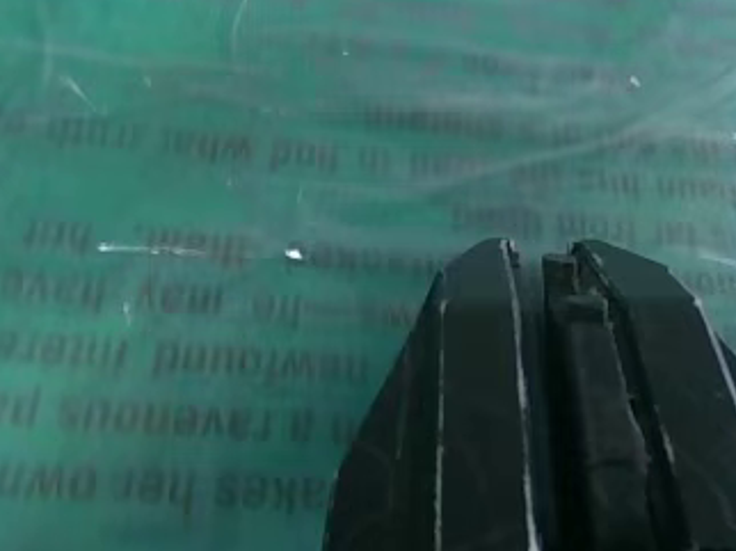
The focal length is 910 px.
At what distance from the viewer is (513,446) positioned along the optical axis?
64mm

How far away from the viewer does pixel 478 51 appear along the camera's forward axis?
117 mm

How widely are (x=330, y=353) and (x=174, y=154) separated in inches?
1.19

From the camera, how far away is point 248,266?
103 mm

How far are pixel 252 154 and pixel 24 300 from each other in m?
0.030

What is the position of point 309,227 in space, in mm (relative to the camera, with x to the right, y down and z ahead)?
(-7, -6, 105)

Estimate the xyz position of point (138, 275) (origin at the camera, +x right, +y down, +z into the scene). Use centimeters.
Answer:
(-2.5, 0.0, 10.1)

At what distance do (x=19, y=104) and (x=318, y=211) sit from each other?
0.037m

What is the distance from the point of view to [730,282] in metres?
0.106

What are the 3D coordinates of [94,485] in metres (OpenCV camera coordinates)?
(-0.026, 0.020, 0.092)

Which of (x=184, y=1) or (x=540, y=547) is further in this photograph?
(x=184, y=1)

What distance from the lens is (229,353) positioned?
99mm

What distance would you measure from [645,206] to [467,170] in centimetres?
2.3

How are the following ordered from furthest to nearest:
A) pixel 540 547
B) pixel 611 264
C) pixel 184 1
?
pixel 184 1 → pixel 611 264 → pixel 540 547

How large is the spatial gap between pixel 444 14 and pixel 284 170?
0.032m

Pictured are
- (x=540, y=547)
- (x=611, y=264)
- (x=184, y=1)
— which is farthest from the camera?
(x=184, y=1)

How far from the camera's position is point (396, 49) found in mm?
116

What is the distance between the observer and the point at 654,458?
6.3 cm

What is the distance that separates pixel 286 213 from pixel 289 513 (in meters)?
0.033

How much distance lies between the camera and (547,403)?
71 millimetres

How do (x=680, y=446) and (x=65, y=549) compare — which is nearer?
(x=680, y=446)

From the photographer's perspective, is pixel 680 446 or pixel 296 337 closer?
pixel 680 446

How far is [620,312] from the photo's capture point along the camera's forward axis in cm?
7.4
